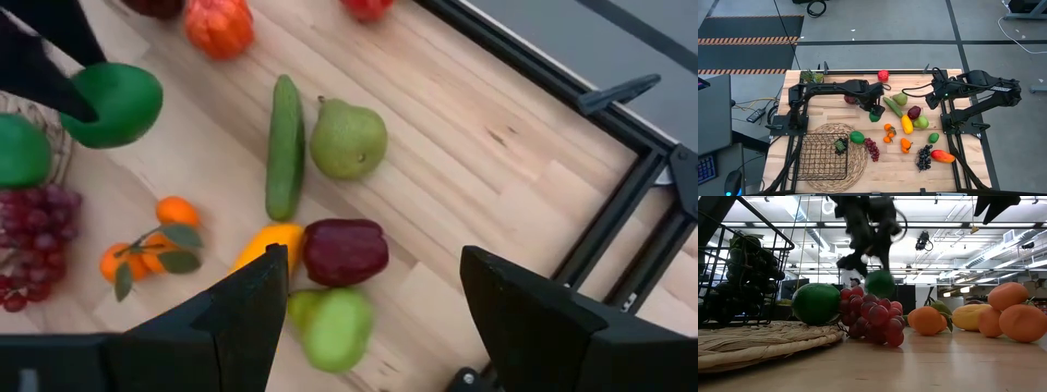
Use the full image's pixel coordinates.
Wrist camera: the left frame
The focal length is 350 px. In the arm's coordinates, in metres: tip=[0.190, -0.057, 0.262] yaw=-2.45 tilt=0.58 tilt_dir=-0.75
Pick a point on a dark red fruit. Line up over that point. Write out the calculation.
Dark red fruit: at (343, 253)
Going straight down, the gripper lands at: (376, 270)
Error right in the picture ≈ -0.029 m
Error up in the picture ≈ 0.015 m
Picture right, in the arm's axes = (cos(yaw), sin(yaw)) = (cos(-2.45), sin(-2.45)) = (-0.770, -0.638)
Picture up, in the arm's axes = (-sin(yaw), cos(yaw)) = (0.638, -0.770)
Move = error right · picture right + error up · picture up = -0.029 · (-0.770, -0.638) + 0.015 · (0.638, -0.770) = (0.032, 0.007) m
Goal = tip + move = (0.190, -0.057) + (0.032, 0.007) = (0.222, -0.050) m
Distance to move = √(0.032² + 0.007²) = 0.033 m
Lined up already (within 0.02 m)? 0.033 ≥ 0.02, so no
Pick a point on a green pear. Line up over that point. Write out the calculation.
Green pear: at (348, 138)
Going straight down, the gripper lands at: (376, 270)
Error right in the picture ≈ -0.025 m
Error up in the picture ≈ 0.123 m
Picture right, in the arm's axes = (cos(yaw), sin(yaw)) = (cos(-2.45), sin(-2.45)) = (-0.770, -0.638)
Picture up, in the arm's axes = (-sin(yaw), cos(yaw)) = (0.638, -0.770)
Move = error right · picture right + error up · picture up = -0.025 · (-0.770, -0.638) + 0.123 · (0.638, -0.770) = (0.098, -0.079) m
Goal = tip + move = (0.190, -0.057) + (0.098, -0.079) = (0.288, -0.136) m
Distance to move = √(0.098² + (-0.079)²) = 0.126 m
Lined up already (within 0.02 m)? 0.126 ≥ 0.02, so no
